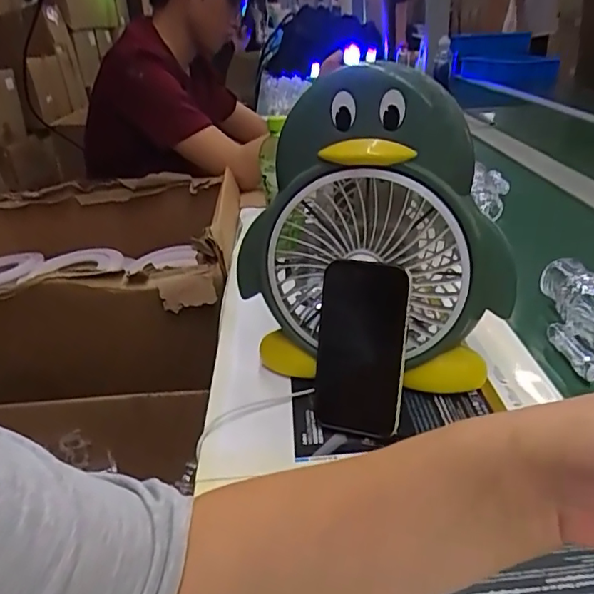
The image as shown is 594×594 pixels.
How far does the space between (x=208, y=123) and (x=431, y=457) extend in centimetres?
108.8

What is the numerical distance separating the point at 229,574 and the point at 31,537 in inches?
3.60

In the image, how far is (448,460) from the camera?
8.43 inches

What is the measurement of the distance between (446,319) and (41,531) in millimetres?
371

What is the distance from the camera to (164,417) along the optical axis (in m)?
0.786

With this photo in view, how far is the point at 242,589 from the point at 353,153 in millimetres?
335

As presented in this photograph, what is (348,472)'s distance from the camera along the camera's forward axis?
0.816 ft

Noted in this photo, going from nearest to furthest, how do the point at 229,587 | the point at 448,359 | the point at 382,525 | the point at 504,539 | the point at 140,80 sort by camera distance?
the point at 504,539
the point at 382,525
the point at 229,587
the point at 448,359
the point at 140,80

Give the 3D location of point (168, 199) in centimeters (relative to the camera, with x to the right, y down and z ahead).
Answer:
(-27.5, -20.9, 118.6)

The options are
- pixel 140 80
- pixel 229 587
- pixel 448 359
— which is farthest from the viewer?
pixel 140 80

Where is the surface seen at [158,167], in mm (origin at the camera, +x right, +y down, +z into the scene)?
(-292, -274, 1171)

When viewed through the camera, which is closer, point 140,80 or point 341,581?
point 341,581

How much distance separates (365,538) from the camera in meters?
0.235

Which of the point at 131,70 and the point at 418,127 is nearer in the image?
the point at 418,127

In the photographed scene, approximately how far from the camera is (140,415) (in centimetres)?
78.7

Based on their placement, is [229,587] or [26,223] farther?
[26,223]

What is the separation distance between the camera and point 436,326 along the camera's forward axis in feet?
1.662

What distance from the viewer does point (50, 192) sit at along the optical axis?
1.201 m

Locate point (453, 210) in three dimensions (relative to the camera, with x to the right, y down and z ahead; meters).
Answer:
(0.133, -0.073, 0.463)

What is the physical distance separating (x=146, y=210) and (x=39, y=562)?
3.380 feet

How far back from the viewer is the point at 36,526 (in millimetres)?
236

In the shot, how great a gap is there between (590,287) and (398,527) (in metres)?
0.468

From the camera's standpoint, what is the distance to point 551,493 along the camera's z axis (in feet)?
0.610
